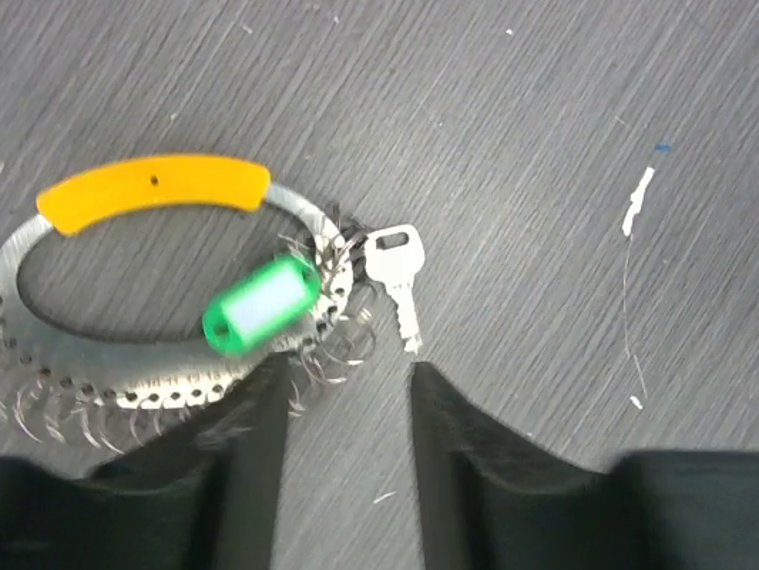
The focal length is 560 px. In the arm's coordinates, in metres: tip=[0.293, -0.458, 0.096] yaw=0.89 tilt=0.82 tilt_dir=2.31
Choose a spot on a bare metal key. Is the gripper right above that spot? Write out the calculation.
Bare metal key: at (399, 281)
Going straight down, the gripper lands at: (319, 331)
Gap right in the picture ≈ 0.033 m
Gap up in the picture ≈ 0.020 m
Picture right, in the arm's axes = (cos(yaw), sin(yaw)) = (cos(0.89), sin(0.89)) = (0.629, 0.777)
Picture up, in the arm's axes = (-sin(yaw), cos(yaw)) = (-0.777, 0.629)
Move = gap right × picture right + gap up × picture up = 0.033 × (0.629, 0.777) + 0.020 × (-0.777, 0.629) = (0.005, 0.038) m
Goal = tip + move = (0.293, -0.458) + (0.005, 0.038) = (0.298, -0.420) m
Length of the move = √(0.005² + 0.038²) = 0.038 m
Lined up (within 0.02 m)? 0.038 ≥ 0.02, so no
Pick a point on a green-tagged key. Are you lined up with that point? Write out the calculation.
Green-tagged key: at (261, 305)
Going straight down, the gripper lands at: (319, 331)
Gap right in the picture ≈ -0.022 m
Gap up in the picture ≈ 0.012 m
Picture right, in the arm's axes = (cos(yaw), sin(yaw)) = (cos(0.89), sin(0.89)) = (0.629, 0.777)
Picture up, in the arm's axes = (-sin(yaw), cos(yaw)) = (-0.777, 0.629)
Move = gap right × picture right + gap up × picture up = -0.022 × (0.629, 0.777) + 0.012 × (-0.777, 0.629) = (-0.023, -0.010) m
Goal = tip + move = (0.293, -0.458) + (-0.023, -0.010) = (0.270, -0.468) m
Length of the move = √((-0.023)² + (-0.010)²) = 0.025 m
Lined up (within 0.02 m)? 0.025 ≥ 0.02, so no
